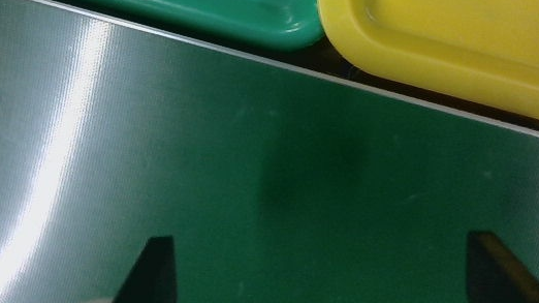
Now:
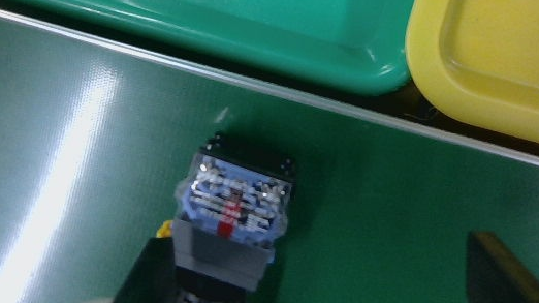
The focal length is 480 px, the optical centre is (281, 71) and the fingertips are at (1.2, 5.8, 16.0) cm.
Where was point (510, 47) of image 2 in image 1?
[430, 5]
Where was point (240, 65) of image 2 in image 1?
[169, 24]
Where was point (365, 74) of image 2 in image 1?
[279, 30]
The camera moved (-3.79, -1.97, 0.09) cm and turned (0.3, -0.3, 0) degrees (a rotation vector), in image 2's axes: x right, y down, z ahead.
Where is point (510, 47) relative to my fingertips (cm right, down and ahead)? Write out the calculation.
In image 1: (430, 5)
Lens distortion: small
Corrected for the turn = (430, 5) rotated by (-0.3, 0.3, 0) degrees = (433, 7)
Shift in x = 433 - 510 = -77 px
Pixels from centre = 433 - 281 = 152 px
Depth = (focal length * move right - pixels from centre * move ahead) / shift = (480 * (-3.79) - 152 * 0.09) / (-77) = (-1819.2 - 13.68) / (-77) = -1832.88 / (-77) = 23.8 cm
Right of the camera = (x - centre x) * depth / focal length = (510 - 281) * 23.8 / 480 = 11.4 cm
Down from the camera = (y - centre y) * depth / focal length = (47 - 71) * 23.8 / 480 = -1.2 cm
From the fingertips = (right, down, depth) - fingertips = (11.4, -1.2, 23.8) - (1.2, 5.8, 16.0) = (10.2, -7.0, 7.8) cm
If I closed now, would that point be between the fingertips? no
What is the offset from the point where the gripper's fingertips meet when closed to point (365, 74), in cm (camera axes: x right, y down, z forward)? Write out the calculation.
In image 1: (279, 30)
Lens distortion: small
Corrected for the turn = (279, 30) rotated by (-0.3, 0.3, 0) degrees = (282, 33)
Shift in x = 282 - 365 = -83 px
Pixels from centre = 282 - 281 = 1 px
Depth = (focal length * move right - pixels from centre * move ahead) / shift = (480 * (-3.79) - 1 * 0.09) / (-83) = (-1819.2 - 0.09) / (-83) = -1819.29 / (-83) = 21.9 cm
Right of the camera = (x - centre x) * depth / focal length = (365 - 281) * 21.9 / 480 = 3.8 cm
Down from the camera = (y - centre y) * depth / focal length = (74 - 71) * 21.9 / 480 = 0.1 cm
From the fingertips = (right, down, depth) - fingertips = (3.8, 0.1, 21.9) - (1.2, 5.8, 16.0) = (2.6, -5.7, 5.9) cm
If I closed now, would that point be between the fingertips? no
